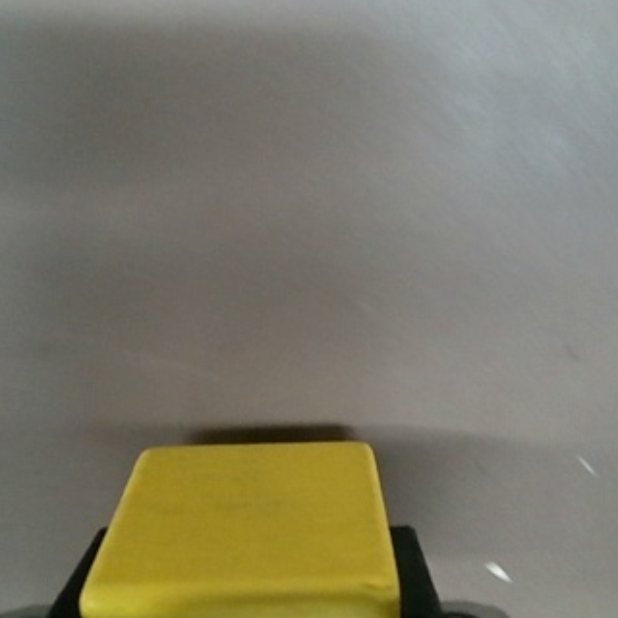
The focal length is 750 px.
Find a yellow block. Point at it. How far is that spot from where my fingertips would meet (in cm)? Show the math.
Where the fingertips would meet: at (256, 563), depth ≈ 16.4 cm
Yellow block: at (238, 601), depth ≈ 11.2 cm
Forward = object depth - fingertip depth = 11.2 - 16.4 = -5.2 cm
Right of the fingertips ≈ 0.1 cm
Down from the fingertips ≈ -1.3 cm
Straight-line distance = √(forward² + right² + down²) = √((-5.2)² + 0.1² + (-1.3)²) = 5.4 cm
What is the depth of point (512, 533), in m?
0.173
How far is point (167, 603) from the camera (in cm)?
11.2
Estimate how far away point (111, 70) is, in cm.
14.5
